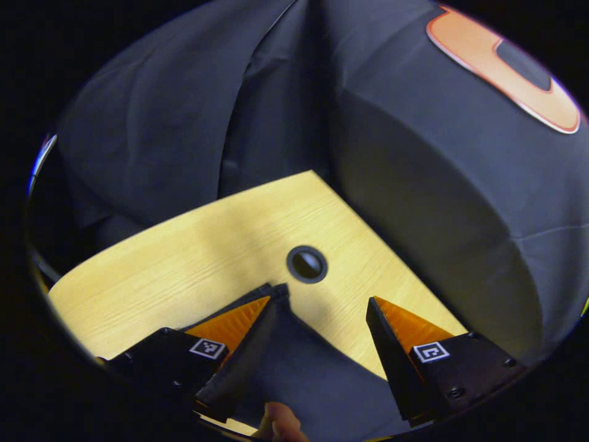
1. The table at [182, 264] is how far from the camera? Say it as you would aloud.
eight inches
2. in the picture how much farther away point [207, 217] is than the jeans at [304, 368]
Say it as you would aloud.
three inches
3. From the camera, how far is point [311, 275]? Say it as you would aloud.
nine inches
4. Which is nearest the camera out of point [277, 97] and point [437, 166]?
point [437, 166]
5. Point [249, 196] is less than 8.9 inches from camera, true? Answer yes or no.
no
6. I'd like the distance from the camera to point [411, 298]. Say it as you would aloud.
ten inches
